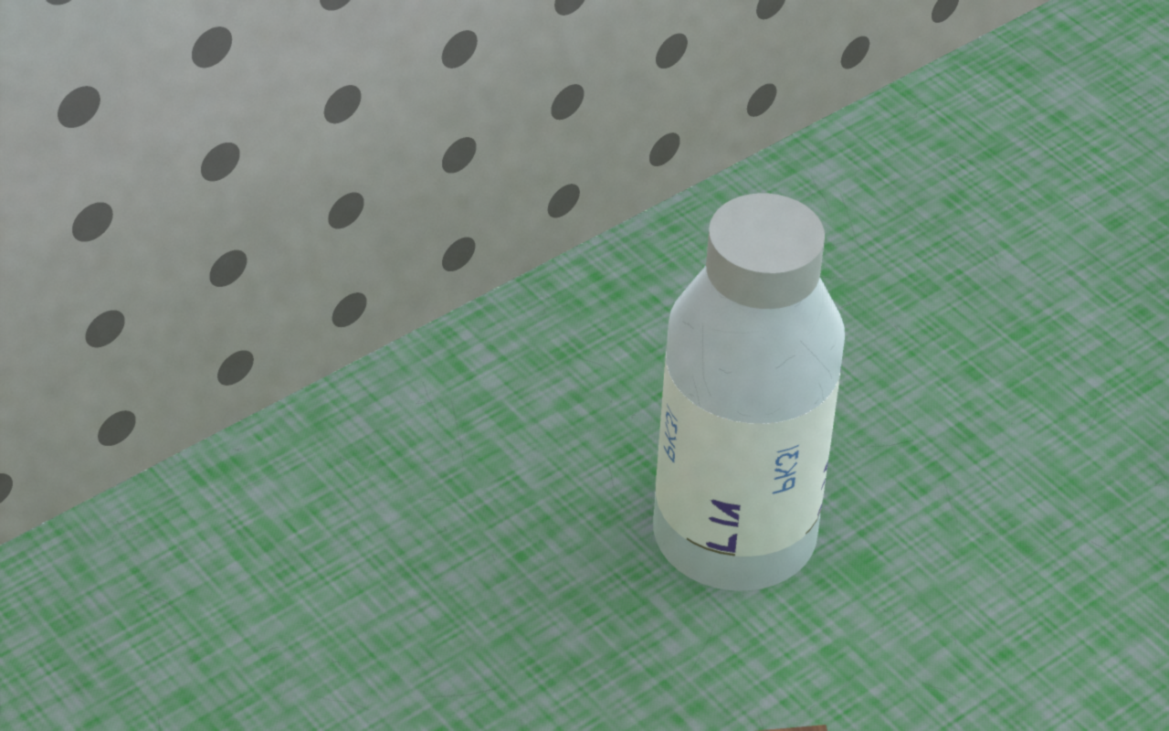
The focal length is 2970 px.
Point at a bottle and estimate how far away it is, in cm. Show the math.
Pixel: (749, 399)
Opposite edges: (664, 381), (836, 402)
Apparent size = √((836 − 664)² + (402 − 381)²) = 173 px
Actual size ≈ 4.7 cm
Distance from the camera = focal length × actual size ÷ apparent size = 2970 × 4.7 ÷ 173 = 80.7 cm
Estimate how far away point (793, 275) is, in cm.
76.0
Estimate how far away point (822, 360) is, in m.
0.781
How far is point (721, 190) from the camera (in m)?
0.950
